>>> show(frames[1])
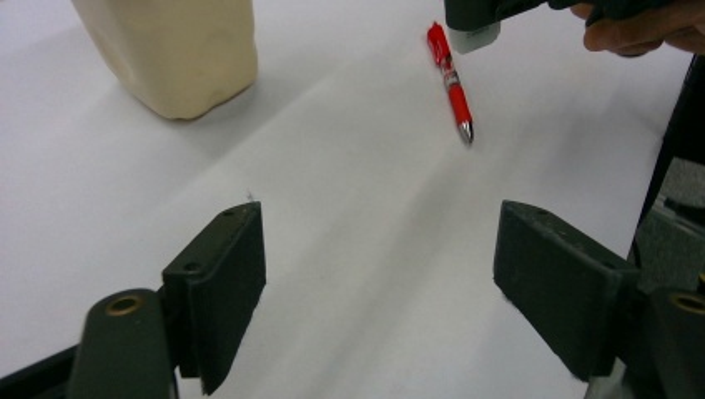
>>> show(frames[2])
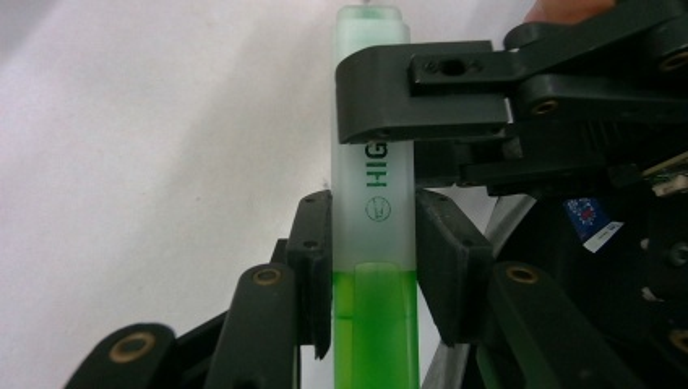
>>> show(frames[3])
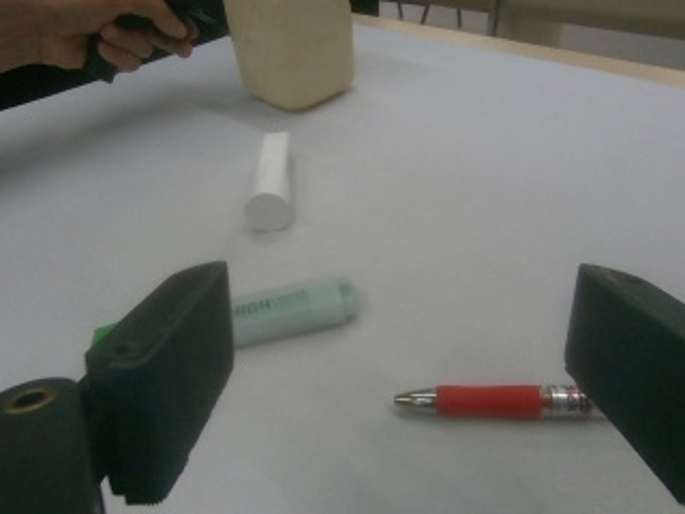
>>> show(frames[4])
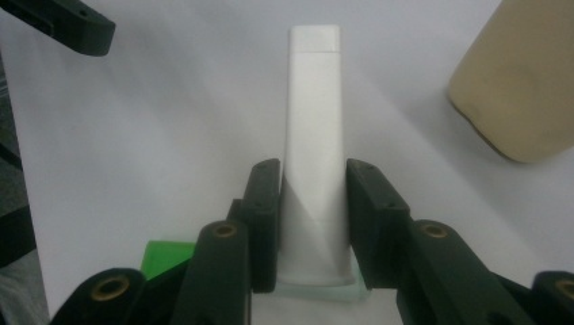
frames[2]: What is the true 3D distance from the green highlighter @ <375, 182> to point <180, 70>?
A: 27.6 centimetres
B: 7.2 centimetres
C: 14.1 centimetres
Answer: C
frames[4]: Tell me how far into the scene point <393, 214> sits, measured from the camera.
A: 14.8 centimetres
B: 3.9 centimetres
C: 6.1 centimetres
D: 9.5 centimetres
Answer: C
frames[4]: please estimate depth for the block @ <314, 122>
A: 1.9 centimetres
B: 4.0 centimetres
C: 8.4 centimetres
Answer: C
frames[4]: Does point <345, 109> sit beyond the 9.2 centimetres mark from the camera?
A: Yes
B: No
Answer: A
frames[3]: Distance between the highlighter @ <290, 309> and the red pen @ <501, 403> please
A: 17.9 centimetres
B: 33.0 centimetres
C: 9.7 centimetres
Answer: C
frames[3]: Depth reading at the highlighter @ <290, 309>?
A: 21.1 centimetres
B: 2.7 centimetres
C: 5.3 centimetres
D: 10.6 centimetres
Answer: A
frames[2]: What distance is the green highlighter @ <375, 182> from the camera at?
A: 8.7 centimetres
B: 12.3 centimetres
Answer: A
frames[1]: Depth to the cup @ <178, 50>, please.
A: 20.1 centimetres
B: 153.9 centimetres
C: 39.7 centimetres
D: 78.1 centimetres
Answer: A
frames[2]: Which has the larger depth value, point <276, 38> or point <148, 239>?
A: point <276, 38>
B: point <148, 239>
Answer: A
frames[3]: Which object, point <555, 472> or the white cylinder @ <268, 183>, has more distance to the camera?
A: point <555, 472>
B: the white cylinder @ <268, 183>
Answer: B
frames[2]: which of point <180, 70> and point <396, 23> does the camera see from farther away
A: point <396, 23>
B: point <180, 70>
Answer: B
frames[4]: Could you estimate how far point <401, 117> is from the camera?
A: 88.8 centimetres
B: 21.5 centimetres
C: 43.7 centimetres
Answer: B
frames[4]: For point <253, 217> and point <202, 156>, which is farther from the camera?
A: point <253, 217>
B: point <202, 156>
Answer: B
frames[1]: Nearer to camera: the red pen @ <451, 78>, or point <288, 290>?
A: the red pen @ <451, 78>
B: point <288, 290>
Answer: B
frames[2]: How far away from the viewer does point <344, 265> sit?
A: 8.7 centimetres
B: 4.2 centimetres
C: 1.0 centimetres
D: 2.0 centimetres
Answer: A
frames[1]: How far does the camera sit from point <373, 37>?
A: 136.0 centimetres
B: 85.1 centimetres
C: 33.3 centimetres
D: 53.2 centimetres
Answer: C
